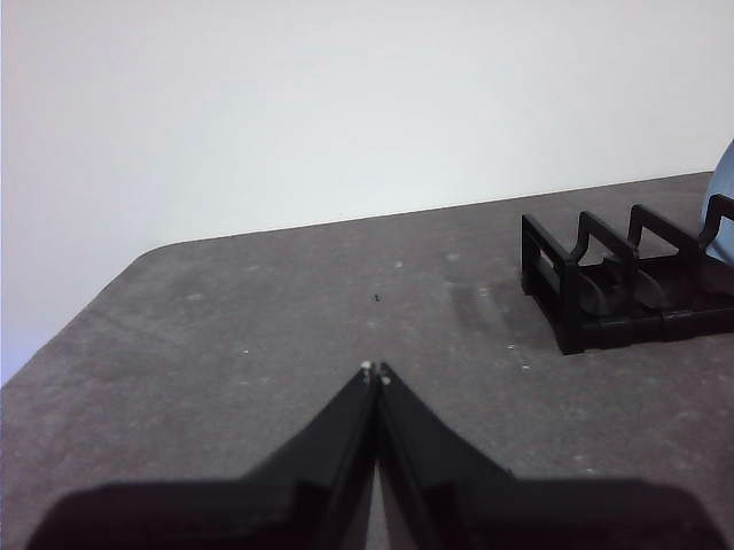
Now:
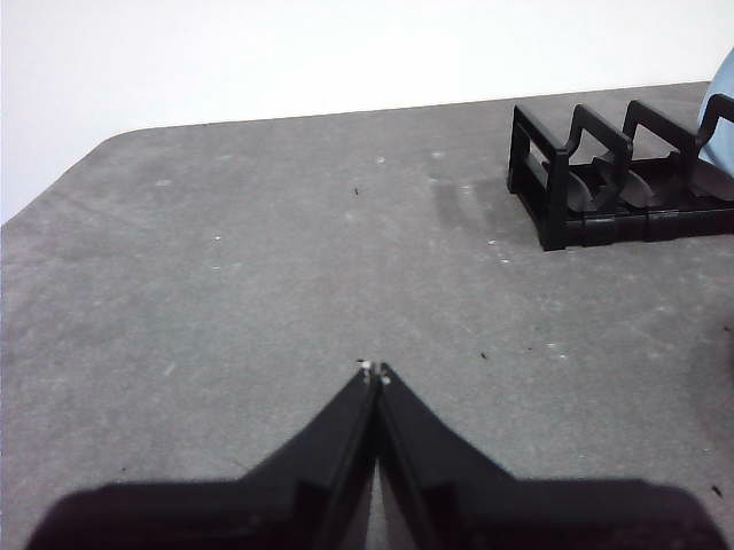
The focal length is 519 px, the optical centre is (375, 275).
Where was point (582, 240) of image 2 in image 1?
[599, 342]
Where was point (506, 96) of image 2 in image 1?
[515, 196]
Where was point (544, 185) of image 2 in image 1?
[556, 289]
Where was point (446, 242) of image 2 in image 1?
[466, 348]
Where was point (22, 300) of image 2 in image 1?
[61, 424]
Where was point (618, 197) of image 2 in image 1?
[631, 298]
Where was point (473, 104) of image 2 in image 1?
[483, 205]
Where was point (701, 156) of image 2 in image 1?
[709, 253]
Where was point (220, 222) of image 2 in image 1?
[248, 335]
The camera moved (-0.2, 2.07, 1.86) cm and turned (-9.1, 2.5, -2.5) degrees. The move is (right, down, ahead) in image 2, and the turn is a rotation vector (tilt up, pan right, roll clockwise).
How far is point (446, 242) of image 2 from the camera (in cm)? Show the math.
Match in image 1: (466, 348)
Lens distortion: small
Corrected for the turn = (466, 348) rotated by (9.1, -2.5, 2.5) degrees = (441, 268)
Parallax in y = 268 - 242 = 26 px
Pixels from centre = 268 - 275 = -7 px
Depth = (focal length * move down - pixels from centre * move ahead) / parallax = (519 * 2.07 - (-7) * 1.86) / 26 = (1074.33 - (-13.02)) / 26 = 1087.35 / 26 = 41.8 cm
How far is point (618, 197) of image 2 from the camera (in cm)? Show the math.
Match in image 1: (631, 298)
Lens distortion: small
Corrected for the turn = (631, 298) rotated by (9.1, -2.5, 2.5) degrees = (605, 226)
Parallax in y = 226 - 197 = 29 px
Pixels from centre = 226 - 275 = -49 px
Depth = (focal length * move down - pixels from centre * move ahead) / parallax = (519 * 2.07 - (-49) * 1.86) / 29 = (1074.33 - (-91.14)) / 29 = 1165.47 / 29 = 40.2 cm
